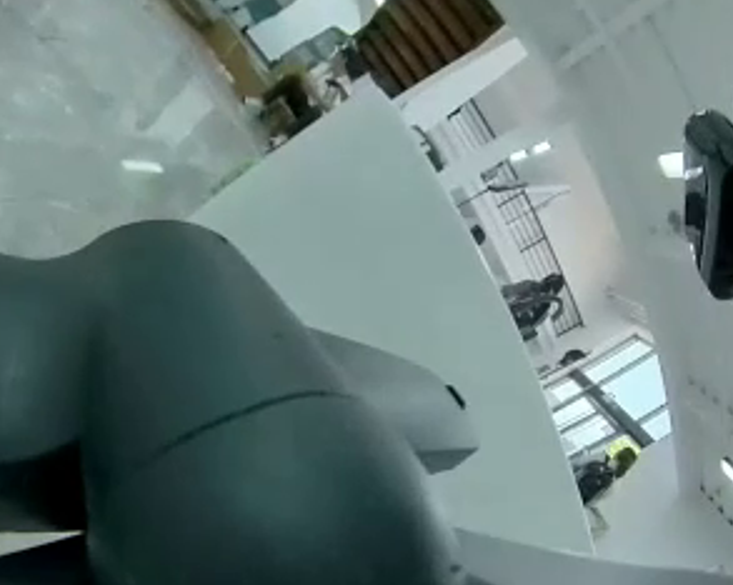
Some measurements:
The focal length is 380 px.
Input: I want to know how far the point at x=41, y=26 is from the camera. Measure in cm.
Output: Depth: 70.4 cm.
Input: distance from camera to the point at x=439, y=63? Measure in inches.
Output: Close to 159.6 in.
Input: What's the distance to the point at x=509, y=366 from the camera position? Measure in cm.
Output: About 70.1 cm.
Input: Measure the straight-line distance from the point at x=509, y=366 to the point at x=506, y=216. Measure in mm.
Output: ~4382 mm
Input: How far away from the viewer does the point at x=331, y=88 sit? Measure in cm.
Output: Roughly 338.9 cm from the viewpoint.
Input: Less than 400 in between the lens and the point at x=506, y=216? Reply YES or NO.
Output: YES.
